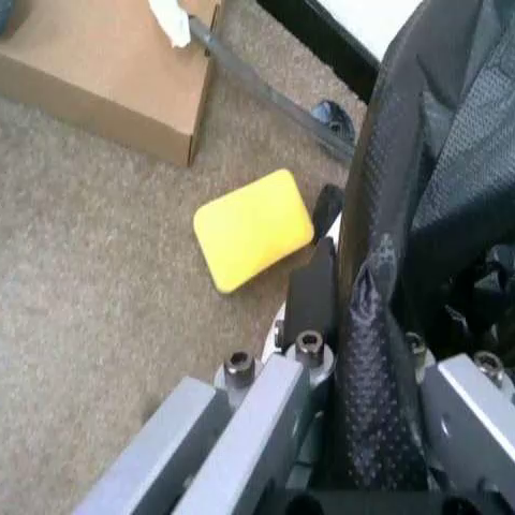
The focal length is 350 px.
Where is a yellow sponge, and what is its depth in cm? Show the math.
Position in the image: (252, 229)
Edges: (202, 255), (304, 207)
Size in pixels = √((304 - 202)² + (255 - 207)²) = 113 px
Real size ≈ 11.5 cm
Depth = focal length × real size / size in pixels = 350 × 11.5 / 113 = 35.6 cm
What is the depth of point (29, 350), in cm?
27.8
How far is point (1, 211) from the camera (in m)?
0.285
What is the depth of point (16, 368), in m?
0.272
